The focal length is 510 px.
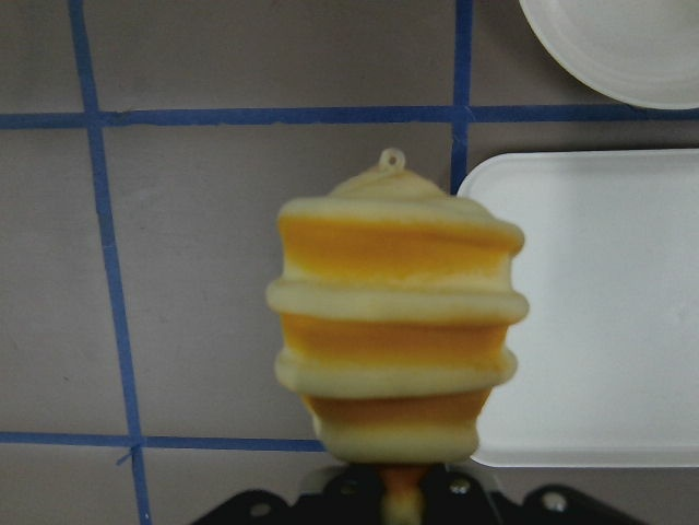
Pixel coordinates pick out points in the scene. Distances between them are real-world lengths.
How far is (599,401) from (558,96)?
0.699 ft

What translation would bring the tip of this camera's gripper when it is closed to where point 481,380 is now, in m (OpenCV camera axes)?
(0.016, -0.032, -0.051)

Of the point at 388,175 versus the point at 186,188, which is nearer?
the point at 388,175

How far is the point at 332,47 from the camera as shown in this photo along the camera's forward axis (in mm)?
313

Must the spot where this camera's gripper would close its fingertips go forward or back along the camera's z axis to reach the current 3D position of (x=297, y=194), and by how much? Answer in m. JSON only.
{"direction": "forward", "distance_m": 0.178}

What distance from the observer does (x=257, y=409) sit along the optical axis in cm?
38.2

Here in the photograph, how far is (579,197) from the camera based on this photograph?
0.326m

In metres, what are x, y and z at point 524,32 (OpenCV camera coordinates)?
(0.104, -0.138, 0.305)

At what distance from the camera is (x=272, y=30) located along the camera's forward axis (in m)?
0.313

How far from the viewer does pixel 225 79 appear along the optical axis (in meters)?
0.322

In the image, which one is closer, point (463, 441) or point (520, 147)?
point (463, 441)

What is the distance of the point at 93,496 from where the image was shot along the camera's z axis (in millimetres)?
410

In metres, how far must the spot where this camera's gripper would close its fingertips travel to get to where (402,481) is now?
0.047

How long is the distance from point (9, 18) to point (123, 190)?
12.6cm

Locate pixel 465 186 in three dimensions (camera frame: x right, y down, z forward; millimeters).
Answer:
(73, -49, 325)

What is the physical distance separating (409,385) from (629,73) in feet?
0.930

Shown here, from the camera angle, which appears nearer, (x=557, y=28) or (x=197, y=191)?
(x=557, y=28)

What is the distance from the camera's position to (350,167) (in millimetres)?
331

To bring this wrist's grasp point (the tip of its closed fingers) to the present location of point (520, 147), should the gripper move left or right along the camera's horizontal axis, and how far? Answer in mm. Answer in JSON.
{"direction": "right", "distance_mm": 95}

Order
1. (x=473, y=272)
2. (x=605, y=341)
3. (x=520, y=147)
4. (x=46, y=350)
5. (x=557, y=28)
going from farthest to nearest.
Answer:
(x=46, y=350) > (x=605, y=341) > (x=520, y=147) > (x=557, y=28) > (x=473, y=272)

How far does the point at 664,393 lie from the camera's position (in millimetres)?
357

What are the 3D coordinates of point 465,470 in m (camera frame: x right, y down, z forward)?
(0.027, 0.050, 0.122)

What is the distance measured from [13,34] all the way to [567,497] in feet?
1.280

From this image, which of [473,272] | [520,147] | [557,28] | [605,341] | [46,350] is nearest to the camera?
[473,272]

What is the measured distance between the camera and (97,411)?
1.279ft

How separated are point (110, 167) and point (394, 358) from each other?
0.989 ft

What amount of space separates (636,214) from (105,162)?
1.149 feet
